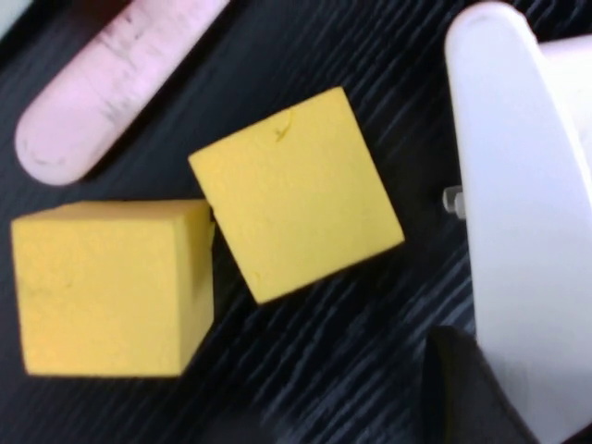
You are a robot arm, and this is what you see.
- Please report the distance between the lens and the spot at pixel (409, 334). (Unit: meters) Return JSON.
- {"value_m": 0.158}
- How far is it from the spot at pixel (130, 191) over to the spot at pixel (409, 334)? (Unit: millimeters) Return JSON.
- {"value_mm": 87}
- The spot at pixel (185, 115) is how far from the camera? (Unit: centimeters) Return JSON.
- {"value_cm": 15.2}
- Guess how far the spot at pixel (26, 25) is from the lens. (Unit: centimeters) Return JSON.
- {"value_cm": 15.0}
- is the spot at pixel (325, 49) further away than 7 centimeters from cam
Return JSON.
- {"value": true}
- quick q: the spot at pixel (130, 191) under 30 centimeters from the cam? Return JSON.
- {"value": true}
